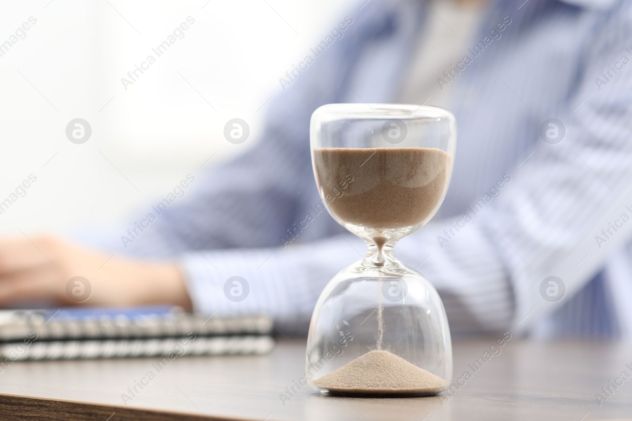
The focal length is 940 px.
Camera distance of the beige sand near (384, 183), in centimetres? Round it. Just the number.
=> 40
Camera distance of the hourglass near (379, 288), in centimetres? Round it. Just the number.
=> 41
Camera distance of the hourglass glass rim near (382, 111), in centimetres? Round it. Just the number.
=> 40
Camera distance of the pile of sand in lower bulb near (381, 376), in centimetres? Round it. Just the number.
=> 39
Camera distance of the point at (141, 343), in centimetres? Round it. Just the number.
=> 52
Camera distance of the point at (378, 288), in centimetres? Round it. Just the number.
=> 41
